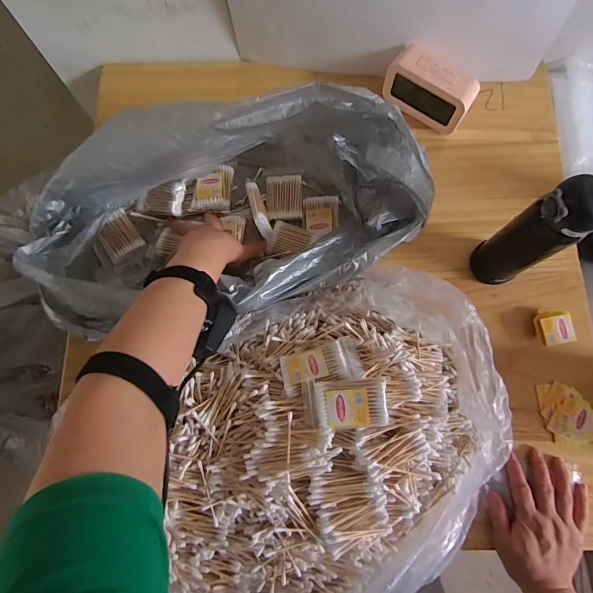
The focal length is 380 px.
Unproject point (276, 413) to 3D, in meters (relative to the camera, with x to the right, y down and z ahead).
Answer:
(-0.022, 0.132, 0.426)

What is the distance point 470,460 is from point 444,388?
94mm

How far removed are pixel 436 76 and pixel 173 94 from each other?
443 mm

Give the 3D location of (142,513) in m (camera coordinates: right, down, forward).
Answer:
(-0.091, 0.128, 0.223)

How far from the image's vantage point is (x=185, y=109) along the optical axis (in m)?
0.438

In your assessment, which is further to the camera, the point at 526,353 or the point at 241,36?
the point at 241,36

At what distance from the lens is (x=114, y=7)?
588 millimetres

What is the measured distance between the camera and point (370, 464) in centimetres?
38.6

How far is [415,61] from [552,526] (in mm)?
667

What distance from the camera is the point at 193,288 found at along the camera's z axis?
38.4cm

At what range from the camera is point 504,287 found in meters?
0.576

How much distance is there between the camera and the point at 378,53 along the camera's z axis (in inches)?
23.89

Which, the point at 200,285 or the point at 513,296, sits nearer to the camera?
the point at 200,285

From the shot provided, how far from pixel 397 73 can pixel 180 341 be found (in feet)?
1.733

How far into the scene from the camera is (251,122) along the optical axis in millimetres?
468

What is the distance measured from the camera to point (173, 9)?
1.952 feet

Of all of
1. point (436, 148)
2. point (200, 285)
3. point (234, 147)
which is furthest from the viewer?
point (436, 148)

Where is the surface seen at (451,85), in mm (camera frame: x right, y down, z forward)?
(231, -314, 573)

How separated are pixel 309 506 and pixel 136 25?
740mm

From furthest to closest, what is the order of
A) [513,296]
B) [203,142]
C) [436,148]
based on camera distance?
[436,148], [513,296], [203,142]

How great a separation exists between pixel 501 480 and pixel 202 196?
57.3 centimetres

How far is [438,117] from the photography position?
61.9cm
